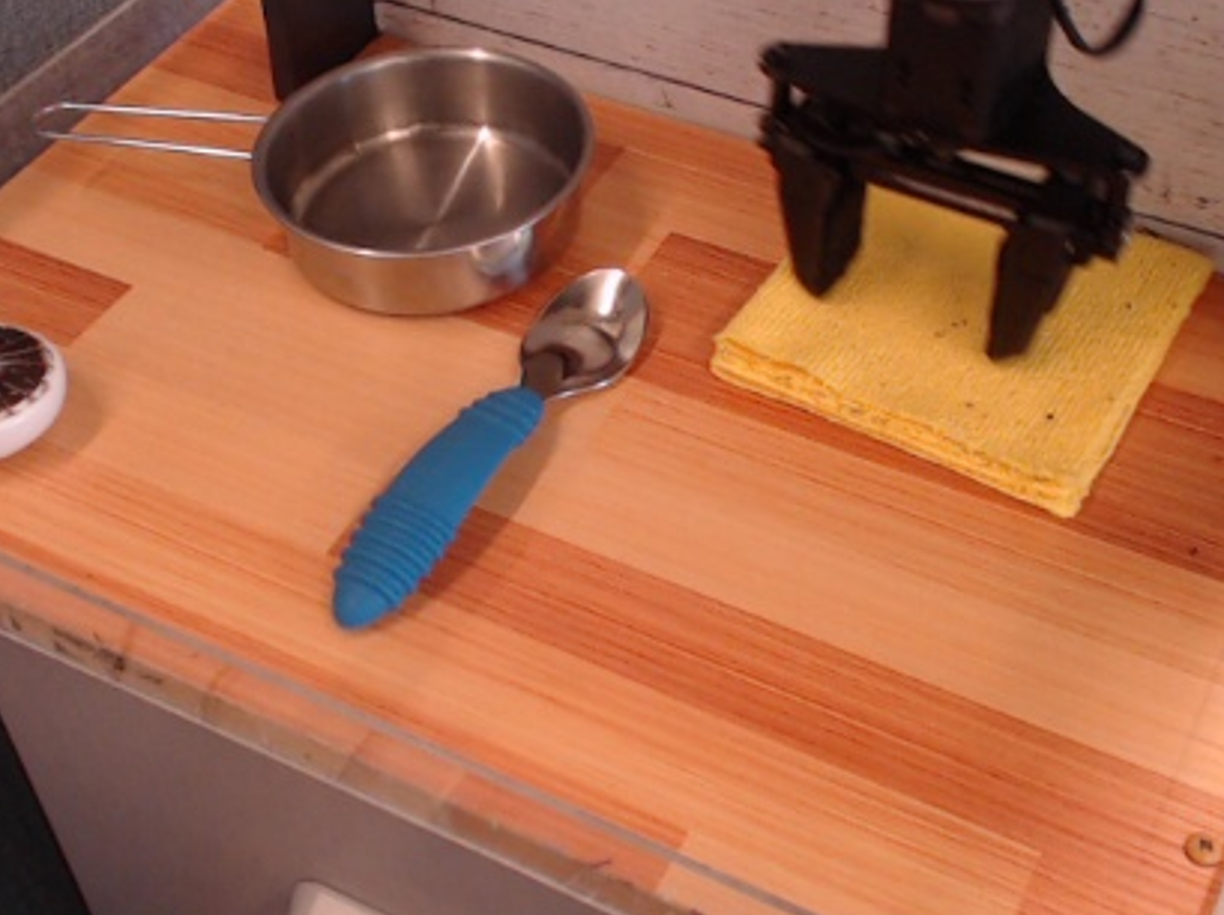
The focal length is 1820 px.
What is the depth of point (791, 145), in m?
0.472
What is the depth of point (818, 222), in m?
0.485
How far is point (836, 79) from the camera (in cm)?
46.3
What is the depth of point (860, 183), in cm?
50.1
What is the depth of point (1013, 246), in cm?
45.6
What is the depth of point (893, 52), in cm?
43.9
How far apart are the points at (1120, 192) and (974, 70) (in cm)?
4.9
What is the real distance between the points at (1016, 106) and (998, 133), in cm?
1.2
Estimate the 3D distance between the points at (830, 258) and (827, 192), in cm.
2.8
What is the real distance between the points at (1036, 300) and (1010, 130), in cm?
4.5
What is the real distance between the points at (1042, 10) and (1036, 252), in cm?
5.9
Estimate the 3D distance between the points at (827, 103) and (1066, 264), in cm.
7.5
